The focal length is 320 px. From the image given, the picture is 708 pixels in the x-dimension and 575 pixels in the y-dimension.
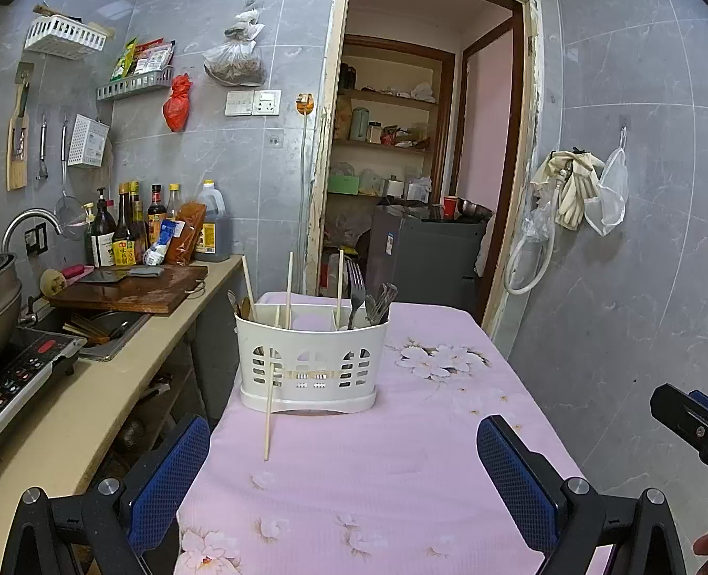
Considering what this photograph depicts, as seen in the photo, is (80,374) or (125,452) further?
(125,452)

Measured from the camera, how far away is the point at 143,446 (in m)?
0.633

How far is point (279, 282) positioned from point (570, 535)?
3.535 feet

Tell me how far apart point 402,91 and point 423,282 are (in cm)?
151.8

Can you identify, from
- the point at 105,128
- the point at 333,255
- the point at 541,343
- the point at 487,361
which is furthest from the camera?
the point at 333,255

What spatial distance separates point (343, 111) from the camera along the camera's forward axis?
2044mm

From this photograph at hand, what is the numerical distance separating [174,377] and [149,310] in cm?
46.9

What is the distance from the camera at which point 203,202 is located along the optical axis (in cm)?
88.3

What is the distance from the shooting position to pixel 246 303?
37.7 cm

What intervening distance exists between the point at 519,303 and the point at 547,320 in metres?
0.159

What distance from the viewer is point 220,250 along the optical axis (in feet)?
3.054

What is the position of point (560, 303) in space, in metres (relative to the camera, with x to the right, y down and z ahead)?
(0.709, 0.034, 0.947)

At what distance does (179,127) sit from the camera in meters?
0.814

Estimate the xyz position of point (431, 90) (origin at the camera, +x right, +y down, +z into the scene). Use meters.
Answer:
(0.568, -1.461, 2.012)

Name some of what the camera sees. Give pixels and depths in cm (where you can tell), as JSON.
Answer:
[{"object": "cloth", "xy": [402, 458], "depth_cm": 33.4}, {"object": "counter", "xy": [86, 406], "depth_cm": 30.8}, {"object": "wall tiles", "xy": [664, 222]}, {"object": "board", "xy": [131, 290], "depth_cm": 61.1}, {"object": "caddy", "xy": [310, 366], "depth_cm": 37.1}]

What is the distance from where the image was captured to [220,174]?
92.5 cm

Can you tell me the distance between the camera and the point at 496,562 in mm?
195

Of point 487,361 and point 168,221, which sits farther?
point 168,221
